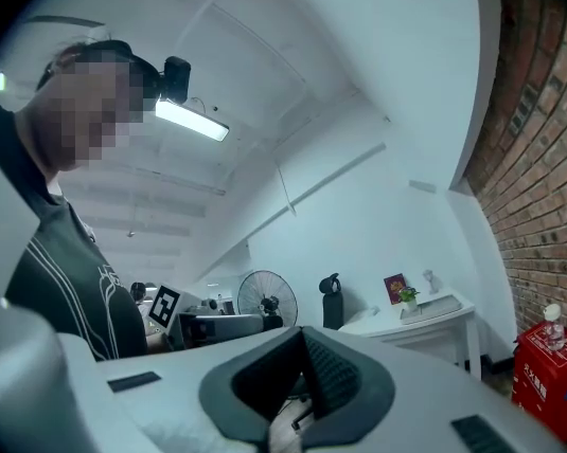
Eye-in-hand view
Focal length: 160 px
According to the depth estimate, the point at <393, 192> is 118 centimetres from the camera.
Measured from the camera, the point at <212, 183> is 297 centimetres away.
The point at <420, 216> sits 100 centimetres from the camera.
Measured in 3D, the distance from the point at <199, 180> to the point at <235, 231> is 116 centimetres.
